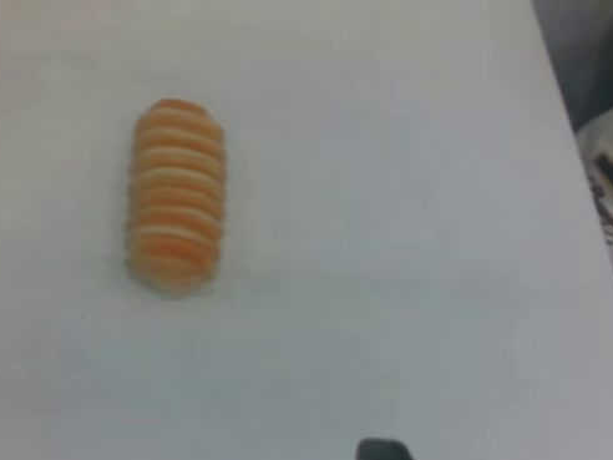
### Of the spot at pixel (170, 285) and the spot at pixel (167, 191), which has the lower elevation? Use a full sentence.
Of the spot at pixel (170, 285) and the spot at pixel (167, 191), the spot at pixel (170, 285) is lower.

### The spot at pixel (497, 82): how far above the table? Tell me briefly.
The spot at pixel (497, 82) is 0.0 centimetres above the table.

